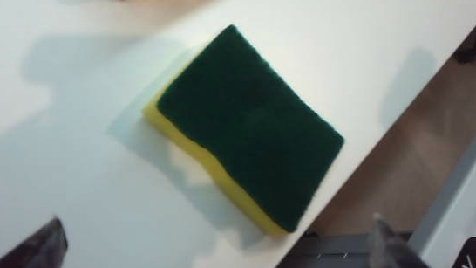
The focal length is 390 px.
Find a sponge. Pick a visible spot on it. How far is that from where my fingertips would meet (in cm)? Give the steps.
Where the fingertips would meet: at (216, 234), depth ≈ 9.5 cm
Sponge: at (227, 109), depth ≈ 21.7 cm
Forward = object depth - fingertip depth = 21.7 - 9.5 = 12.2 cm
Right of the fingertips ≈ -0.6 cm
Down from the fingertips ≈ -1.9 cm
Straight-line distance = √(forward² + right² + down²) = √(12.2² + (-0.6)² + (-1.9)²) = 12.4 cm
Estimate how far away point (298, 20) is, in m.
0.297
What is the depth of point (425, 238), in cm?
31.4
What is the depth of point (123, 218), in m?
0.202
